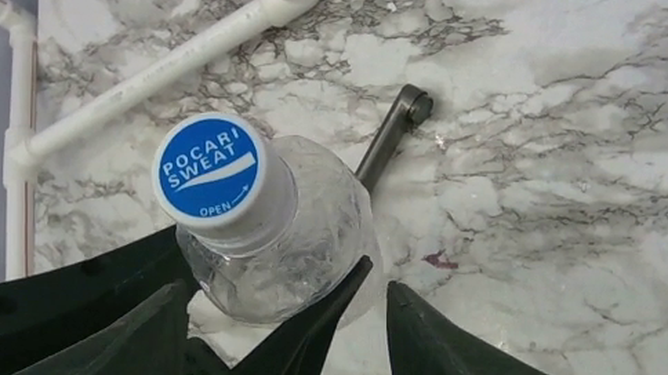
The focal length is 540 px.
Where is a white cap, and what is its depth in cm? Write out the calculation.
Pixel: (222, 181)
Edges: (171, 130), (276, 236)
Size in the image = √((276 - 171)² + (236 - 130)²) = 149 px
Actual size ≈ 3.8 cm
Distance from the camera = focal length · actual size / size in the image = 540 · 3.8 / 149 = 13.8 cm
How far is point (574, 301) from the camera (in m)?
0.364
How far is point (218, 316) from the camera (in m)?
0.531
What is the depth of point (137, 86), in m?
0.502
